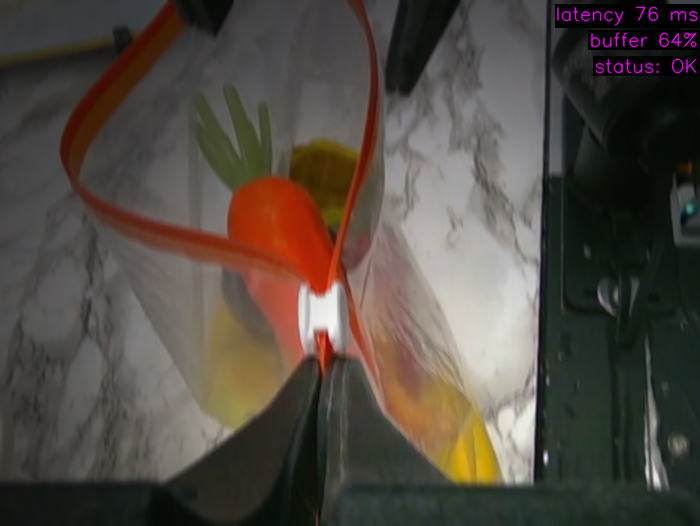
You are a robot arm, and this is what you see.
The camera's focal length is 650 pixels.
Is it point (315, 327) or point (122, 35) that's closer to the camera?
Point (315, 327).
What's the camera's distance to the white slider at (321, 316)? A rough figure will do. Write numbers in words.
Fourteen centimetres.
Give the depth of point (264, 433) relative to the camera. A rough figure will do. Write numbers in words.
Nine centimetres.
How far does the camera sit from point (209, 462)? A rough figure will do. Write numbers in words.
Nine centimetres.
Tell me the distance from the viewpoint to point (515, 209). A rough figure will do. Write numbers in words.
Forty-six centimetres.
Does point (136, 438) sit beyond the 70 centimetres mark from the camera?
No.
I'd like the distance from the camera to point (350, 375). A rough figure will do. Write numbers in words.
Thirteen centimetres.
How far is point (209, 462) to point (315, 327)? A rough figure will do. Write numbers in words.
Six centimetres.
